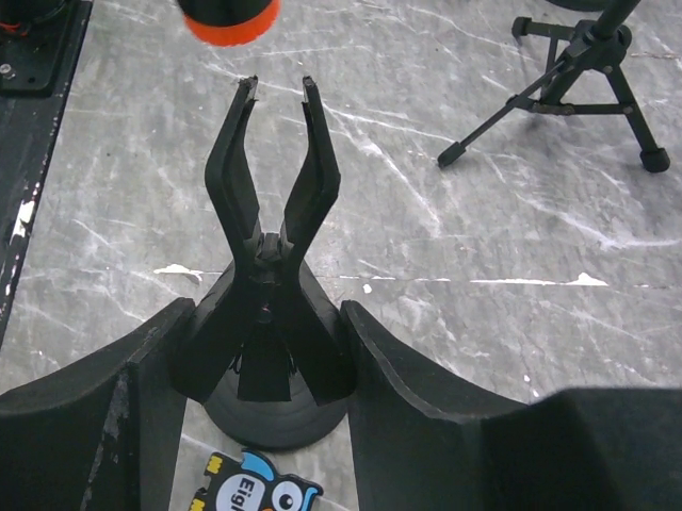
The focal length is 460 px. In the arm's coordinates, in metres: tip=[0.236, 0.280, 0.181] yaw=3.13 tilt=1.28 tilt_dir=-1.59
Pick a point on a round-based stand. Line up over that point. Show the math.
Round-based stand: at (271, 426)
Going straight down, the gripper lands at: (266, 311)
Offset right in the image ~ -0.002 m
Offset up in the image ~ -0.027 m
Image right, in the arm's axes = (cos(yaw), sin(yaw)) = (cos(3.13), sin(3.13)) = (-1.000, 0.012)
Image up, in the arm's axes = (-sin(yaw), cos(yaw)) = (-0.012, -1.000)
Move = offset right * image right + offset up * image up = -0.002 * (-1.000, 0.012) + (-0.027) * (-0.012, -1.000) = (0.002, 0.027) m
Goal = tip + move = (0.236, 0.280) + (0.002, 0.027) = (0.238, 0.307) m
Length of the move = sqrt(0.002**2 + 0.027**2) = 0.027 m
Lined up to begin with (within 0.02 m)? 0.027 >= 0.02, so no
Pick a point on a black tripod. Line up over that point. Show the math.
Black tripod: at (594, 52)
Going straight down, the gripper lands at: (266, 311)
Offset right in the image ~ 0.219 m
Offset up in the image ~ 0.209 m
Image right, in the arm's axes = (cos(yaw), sin(yaw)) = (cos(3.13), sin(3.13)) = (-1.000, 0.012)
Image up, in the arm's axes = (-sin(yaw), cos(yaw)) = (-0.012, -1.000)
Move = offset right * image right + offset up * image up = 0.219 * (-1.000, 0.012) + 0.209 * (-0.012, -1.000) = (-0.222, -0.206) m
Goal = tip + move = (0.236, 0.280) + (-0.222, -0.206) = (0.014, 0.074) m
Length of the move = sqrt((-0.222)**2 + (-0.206)**2) = 0.303 m
Lined up to begin with (within 0.02 m)? 0.303 >= 0.02, so no
